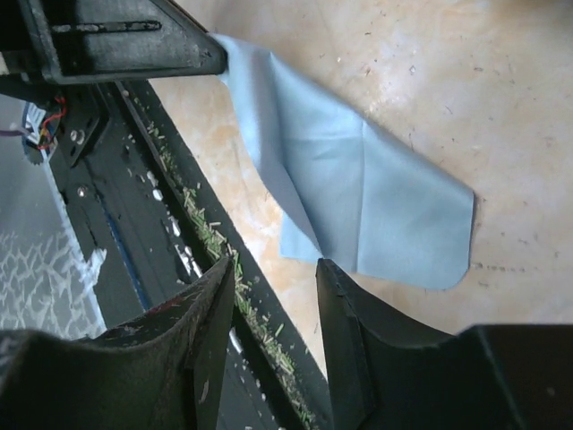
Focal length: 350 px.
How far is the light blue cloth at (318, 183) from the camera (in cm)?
19.2
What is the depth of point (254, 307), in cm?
23.3
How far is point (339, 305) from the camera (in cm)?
9.5
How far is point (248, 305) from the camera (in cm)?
23.6
